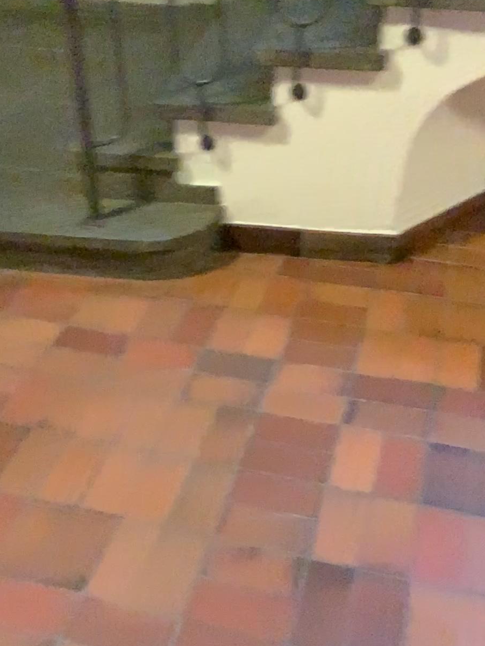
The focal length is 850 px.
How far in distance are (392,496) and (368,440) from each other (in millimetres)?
179

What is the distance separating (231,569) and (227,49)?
188 centimetres

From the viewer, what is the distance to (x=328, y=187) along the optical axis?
8.42 feet

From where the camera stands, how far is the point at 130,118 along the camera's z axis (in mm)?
2785

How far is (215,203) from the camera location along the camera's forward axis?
2.61 meters

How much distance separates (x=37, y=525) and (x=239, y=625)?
1.61ft

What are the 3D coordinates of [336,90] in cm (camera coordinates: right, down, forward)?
(26, -65, 237)

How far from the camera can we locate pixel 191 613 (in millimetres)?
1623

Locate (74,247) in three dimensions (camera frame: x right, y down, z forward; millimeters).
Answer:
(-505, -227, 2553)

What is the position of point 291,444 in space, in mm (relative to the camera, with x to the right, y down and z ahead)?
(115, 284, 1998)

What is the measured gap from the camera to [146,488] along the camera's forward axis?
1887 millimetres

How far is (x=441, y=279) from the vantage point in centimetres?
256

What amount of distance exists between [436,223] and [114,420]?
1.36 metres

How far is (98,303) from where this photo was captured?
97.4 inches

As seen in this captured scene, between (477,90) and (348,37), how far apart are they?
0.41 meters

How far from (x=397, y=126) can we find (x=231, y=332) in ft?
2.44

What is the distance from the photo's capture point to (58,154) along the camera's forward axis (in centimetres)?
292

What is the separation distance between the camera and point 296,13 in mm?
2989
